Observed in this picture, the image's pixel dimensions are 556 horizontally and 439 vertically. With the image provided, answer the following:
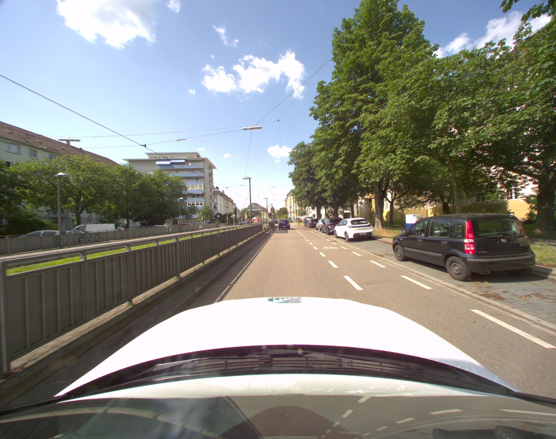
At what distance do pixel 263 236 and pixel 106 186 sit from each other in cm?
2461

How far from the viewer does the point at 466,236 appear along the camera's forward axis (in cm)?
456

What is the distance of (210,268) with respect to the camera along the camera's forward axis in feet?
19.9

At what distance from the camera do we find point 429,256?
222 inches

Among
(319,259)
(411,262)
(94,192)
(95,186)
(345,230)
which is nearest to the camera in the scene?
(411,262)

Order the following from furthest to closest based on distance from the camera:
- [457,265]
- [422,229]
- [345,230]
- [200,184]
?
[200,184] → [345,230] → [422,229] → [457,265]

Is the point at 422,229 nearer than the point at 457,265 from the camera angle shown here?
No

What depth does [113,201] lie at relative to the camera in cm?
3073

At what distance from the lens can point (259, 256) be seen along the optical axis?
341 inches

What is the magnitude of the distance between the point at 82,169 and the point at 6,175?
731 cm

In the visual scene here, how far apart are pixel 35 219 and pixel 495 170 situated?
41.1m

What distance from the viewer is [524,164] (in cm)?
1127

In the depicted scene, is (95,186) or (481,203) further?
(481,203)

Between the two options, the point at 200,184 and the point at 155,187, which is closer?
the point at 155,187

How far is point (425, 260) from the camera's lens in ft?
19.4

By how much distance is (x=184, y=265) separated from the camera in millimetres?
4974

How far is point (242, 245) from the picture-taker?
10656 mm

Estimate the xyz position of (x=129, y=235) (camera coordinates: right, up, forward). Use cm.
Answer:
(-1358, -151, 1857)

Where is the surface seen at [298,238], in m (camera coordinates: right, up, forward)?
(1.33, -1.58, 16.20)

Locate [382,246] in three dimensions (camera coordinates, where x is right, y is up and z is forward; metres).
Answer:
(4.92, -1.38, 10.17)

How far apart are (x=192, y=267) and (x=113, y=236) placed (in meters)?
16.1

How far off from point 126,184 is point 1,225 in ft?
48.3

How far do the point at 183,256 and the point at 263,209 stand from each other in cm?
1836
